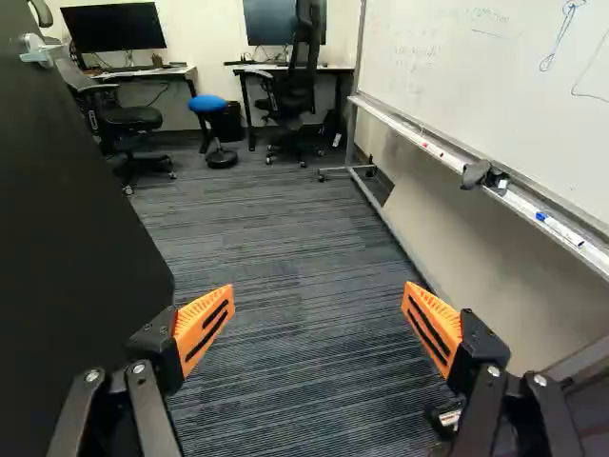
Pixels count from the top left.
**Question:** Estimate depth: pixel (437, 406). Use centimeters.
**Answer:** Approximately 80.3 centimeters.

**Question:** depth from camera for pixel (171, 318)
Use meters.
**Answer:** It's 0.131 meters away.

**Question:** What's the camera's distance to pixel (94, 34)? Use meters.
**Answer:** Close to 1.991 meters.

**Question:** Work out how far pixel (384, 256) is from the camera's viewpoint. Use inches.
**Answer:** Somewhere near 53.3 inches.

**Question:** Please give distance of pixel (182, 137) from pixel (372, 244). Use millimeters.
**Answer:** They're about 2856 millimeters apart.

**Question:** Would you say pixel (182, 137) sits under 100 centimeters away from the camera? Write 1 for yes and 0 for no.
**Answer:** 0

